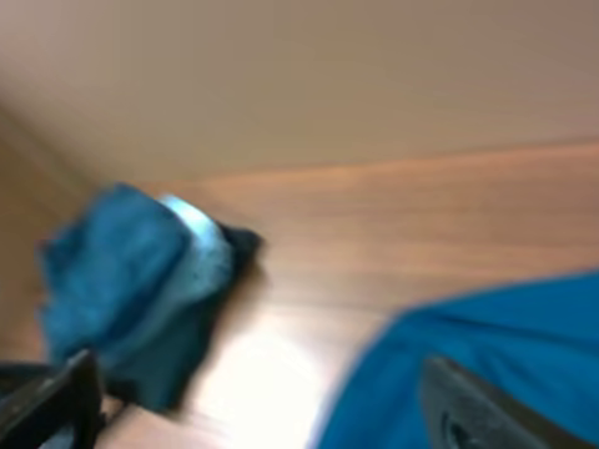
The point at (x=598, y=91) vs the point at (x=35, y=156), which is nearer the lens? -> The point at (x=598, y=91), by the look of it.
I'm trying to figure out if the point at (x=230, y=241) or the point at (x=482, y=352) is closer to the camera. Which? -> It's the point at (x=482, y=352).
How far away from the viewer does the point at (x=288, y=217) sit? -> About 60.0 centimeters.
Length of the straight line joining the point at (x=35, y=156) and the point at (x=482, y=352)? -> About 89.6 centimeters, straight-line.
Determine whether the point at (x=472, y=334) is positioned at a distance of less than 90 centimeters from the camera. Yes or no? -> yes
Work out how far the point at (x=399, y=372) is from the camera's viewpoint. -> About 40.4 centimeters from the camera.
